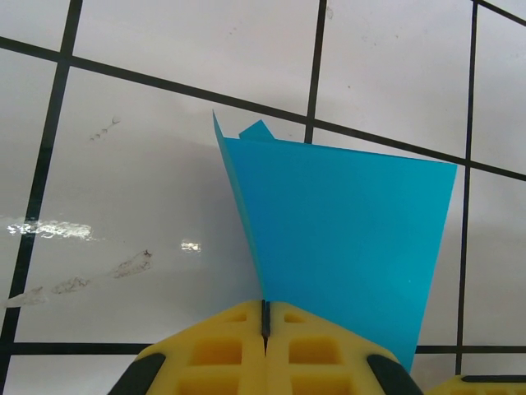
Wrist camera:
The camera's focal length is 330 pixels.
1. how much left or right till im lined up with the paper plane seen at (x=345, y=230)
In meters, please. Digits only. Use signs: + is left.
-0.028
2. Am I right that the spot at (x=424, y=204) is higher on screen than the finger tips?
yes
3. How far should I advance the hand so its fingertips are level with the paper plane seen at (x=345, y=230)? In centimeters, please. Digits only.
2.8
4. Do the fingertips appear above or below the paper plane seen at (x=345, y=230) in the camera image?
below
